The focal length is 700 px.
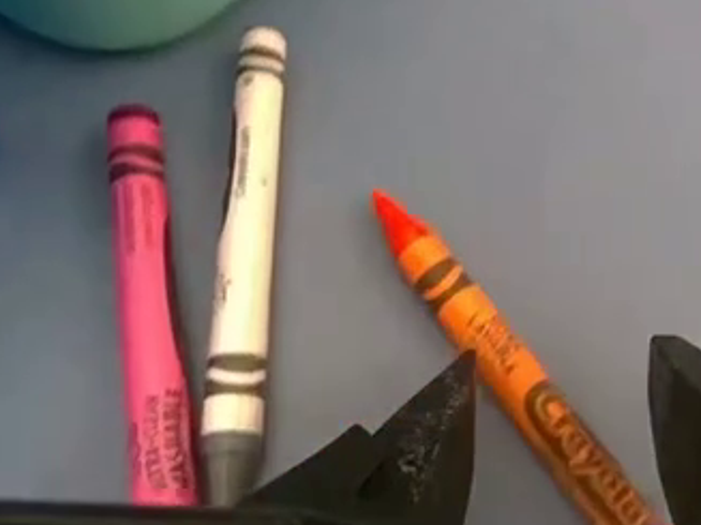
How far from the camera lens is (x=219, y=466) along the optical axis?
102 millimetres

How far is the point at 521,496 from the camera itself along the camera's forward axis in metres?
0.11

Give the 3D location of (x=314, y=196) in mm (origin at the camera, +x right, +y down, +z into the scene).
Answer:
(-6, -12, 130)

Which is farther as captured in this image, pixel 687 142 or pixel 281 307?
pixel 687 142

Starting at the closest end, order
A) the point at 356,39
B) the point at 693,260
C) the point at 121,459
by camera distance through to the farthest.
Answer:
1. the point at 121,459
2. the point at 693,260
3. the point at 356,39

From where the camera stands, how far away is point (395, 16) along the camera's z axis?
0.15 m

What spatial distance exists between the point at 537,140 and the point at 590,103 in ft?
0.06

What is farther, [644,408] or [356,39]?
[356,39]

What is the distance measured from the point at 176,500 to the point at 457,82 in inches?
3.76

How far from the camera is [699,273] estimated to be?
126 millimetres

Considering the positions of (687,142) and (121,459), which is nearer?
(121,459)

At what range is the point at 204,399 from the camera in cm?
10.6

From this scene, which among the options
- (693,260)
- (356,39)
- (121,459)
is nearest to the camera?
(121,459)

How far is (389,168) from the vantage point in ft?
0.44

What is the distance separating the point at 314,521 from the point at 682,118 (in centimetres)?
13.8

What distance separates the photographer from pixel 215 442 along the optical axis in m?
0.10

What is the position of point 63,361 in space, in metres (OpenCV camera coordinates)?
(-0.042, 0.015, 0.114)

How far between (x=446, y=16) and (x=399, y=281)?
0.224ft

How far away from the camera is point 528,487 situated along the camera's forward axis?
0.350ft

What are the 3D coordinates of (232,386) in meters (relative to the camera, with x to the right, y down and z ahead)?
(-0.016, 0.018, 0.105)

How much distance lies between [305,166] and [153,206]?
0.03m

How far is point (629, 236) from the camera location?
0.13 m

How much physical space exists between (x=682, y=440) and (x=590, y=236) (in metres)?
0.05
